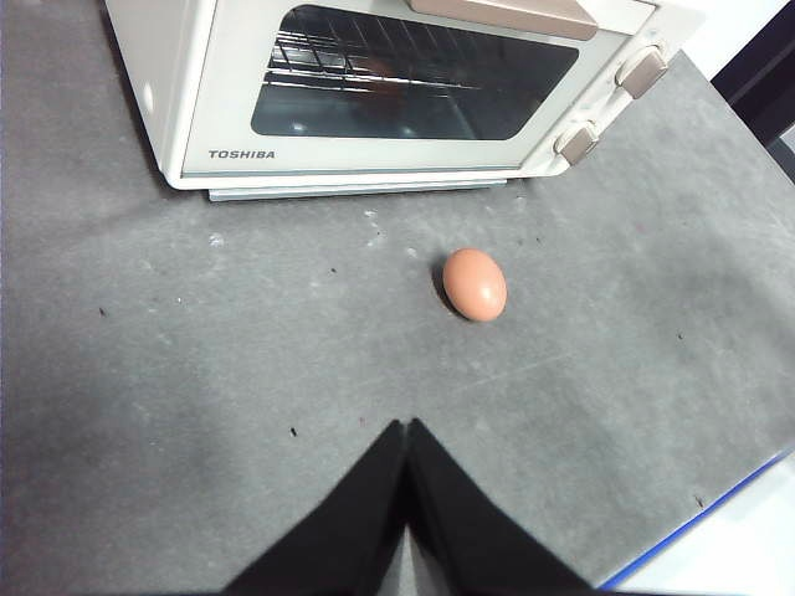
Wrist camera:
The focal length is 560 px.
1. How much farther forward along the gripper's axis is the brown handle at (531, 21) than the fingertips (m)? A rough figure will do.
0.23m
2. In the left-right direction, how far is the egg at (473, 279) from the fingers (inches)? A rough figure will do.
Right by 2in
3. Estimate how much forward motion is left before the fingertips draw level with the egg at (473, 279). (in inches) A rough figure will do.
11in
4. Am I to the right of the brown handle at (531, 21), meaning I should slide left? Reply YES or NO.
NO
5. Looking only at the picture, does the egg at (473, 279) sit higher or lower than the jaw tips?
Higher
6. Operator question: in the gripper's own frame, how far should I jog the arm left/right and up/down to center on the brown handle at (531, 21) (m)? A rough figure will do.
Right by 0.07m; up by 0.10m
